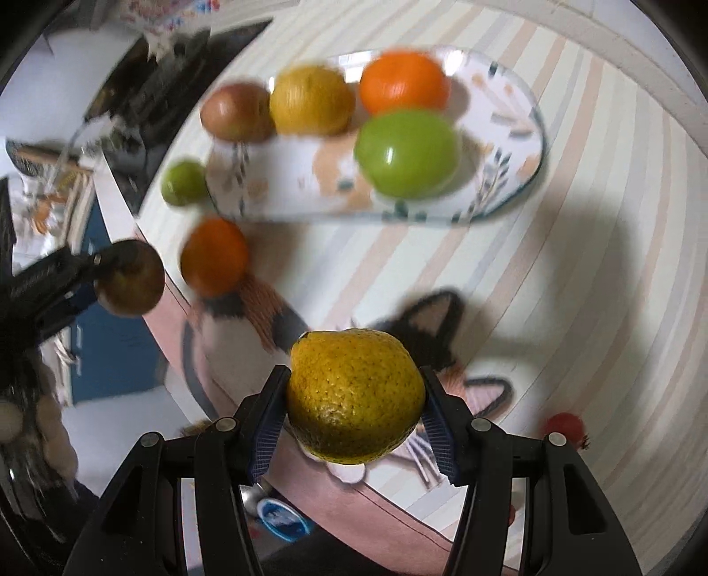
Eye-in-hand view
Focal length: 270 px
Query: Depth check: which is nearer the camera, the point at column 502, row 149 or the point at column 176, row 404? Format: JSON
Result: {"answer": "point at column 502, row 149"}
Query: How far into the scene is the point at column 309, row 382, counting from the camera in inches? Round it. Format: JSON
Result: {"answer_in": 3}
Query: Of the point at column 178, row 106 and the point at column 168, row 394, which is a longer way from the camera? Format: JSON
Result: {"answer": "point at column 168, row 394"}
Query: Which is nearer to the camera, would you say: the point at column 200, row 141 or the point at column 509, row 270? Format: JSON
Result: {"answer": "point at column 509, row 270"}
